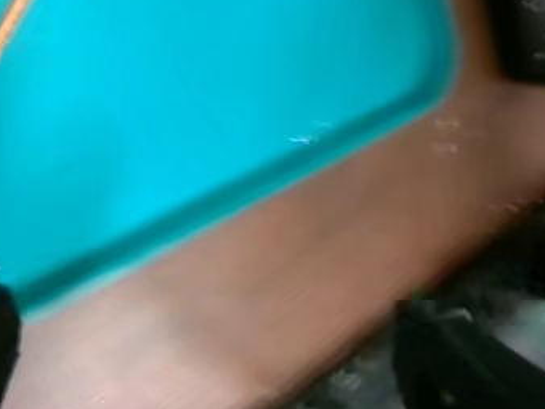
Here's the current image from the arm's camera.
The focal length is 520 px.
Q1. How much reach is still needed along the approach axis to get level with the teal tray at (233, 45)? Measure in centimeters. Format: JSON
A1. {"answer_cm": 25.5}

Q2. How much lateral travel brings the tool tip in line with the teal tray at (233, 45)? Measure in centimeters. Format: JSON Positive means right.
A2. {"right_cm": 1.6}

